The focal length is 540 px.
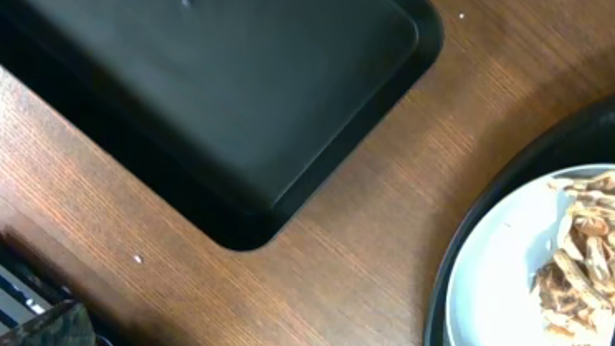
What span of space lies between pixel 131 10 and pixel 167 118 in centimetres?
7.2

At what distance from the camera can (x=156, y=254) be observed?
387 millimetres

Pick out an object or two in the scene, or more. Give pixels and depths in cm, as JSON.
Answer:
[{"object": "flat bin", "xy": [185, 20], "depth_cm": 34.6}]

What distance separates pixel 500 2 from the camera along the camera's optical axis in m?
0.319

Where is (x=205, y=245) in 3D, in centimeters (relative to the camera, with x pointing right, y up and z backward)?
(-6.9, -4.9, -38.1)

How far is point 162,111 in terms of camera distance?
0.362 m

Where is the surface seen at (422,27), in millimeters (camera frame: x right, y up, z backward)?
(72, 91, -327)

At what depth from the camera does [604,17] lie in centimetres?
31.4

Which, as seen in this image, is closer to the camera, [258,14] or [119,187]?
[258,14]

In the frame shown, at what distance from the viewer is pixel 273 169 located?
1.191 ft

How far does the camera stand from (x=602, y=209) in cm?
32.6

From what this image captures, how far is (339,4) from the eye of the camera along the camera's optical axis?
331mm

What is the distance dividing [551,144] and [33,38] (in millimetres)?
341

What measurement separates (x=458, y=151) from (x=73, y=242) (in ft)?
0.891

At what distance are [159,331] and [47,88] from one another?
0.183 metres

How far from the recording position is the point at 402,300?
375mm

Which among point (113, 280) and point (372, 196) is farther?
point (113, 280)

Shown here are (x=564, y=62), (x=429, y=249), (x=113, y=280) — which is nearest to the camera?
(x=564, y=62)
